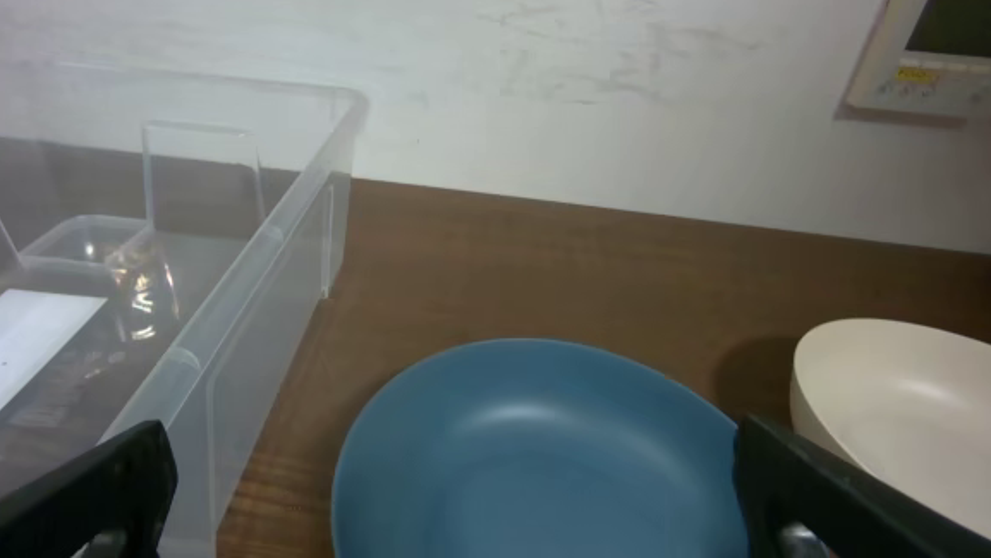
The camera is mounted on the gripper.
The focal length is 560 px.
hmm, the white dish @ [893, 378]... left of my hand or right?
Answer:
right
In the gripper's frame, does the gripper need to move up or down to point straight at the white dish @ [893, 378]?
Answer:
down
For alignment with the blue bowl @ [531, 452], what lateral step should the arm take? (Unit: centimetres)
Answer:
5 to the right
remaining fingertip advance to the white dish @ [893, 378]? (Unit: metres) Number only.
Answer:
0.24
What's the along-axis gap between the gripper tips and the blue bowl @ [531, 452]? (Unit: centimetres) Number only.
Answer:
16
